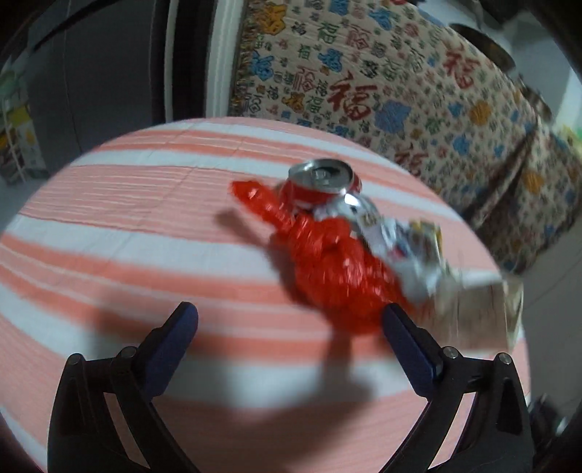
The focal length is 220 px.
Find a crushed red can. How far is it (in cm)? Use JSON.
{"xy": [314, 183], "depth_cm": 15.7}
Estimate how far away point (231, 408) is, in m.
0.088
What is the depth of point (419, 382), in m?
0.064
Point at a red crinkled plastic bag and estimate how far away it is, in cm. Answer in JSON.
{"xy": [338, 275], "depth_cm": 11.7}
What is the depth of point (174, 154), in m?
0.198
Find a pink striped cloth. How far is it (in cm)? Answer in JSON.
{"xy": [140, 229], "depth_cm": 13.8}
